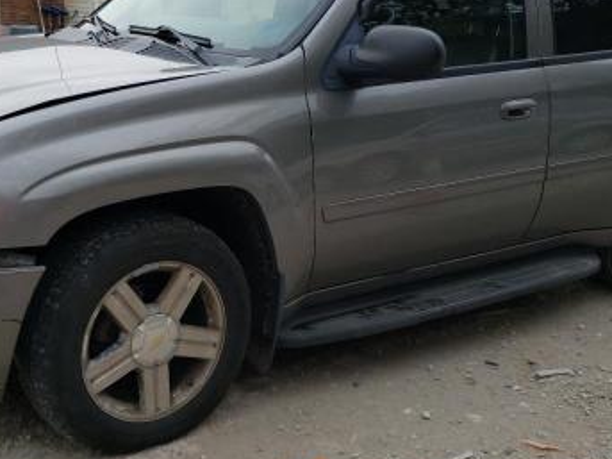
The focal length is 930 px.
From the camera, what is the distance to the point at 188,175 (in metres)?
3.01

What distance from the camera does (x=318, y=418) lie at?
3.54 meters

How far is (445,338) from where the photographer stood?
4.41m

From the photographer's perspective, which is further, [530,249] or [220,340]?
[530,249]

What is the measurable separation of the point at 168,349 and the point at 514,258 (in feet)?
6.45

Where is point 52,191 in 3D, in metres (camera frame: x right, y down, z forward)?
(-0.75, -0.11, 2.71)

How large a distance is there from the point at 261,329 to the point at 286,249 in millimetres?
341

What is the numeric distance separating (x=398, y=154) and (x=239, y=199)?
2.33ft

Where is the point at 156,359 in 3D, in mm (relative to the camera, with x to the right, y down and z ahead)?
(-502, 435, 3089)

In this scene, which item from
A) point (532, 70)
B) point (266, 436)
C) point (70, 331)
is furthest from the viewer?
point (532, 70)

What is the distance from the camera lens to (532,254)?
4.54 m

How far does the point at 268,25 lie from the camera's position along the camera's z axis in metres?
3.53

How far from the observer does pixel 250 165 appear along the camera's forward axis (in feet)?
10.3

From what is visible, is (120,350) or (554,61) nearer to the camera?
(120,350)

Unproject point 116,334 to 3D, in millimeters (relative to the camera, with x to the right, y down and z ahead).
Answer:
(-632, 351, 3077)

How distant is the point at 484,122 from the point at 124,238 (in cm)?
170

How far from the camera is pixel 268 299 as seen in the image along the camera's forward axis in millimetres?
3408

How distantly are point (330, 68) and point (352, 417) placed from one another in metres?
1.32

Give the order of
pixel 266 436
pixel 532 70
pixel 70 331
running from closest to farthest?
1. pixel 70 331
2. pixel 266 436
3. pixel 532 70

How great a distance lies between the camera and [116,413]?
3062 mm

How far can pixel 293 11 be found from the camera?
11.6 feet

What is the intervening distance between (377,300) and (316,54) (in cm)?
105

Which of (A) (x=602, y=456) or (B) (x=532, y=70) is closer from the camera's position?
(A) (x=602, y=456)
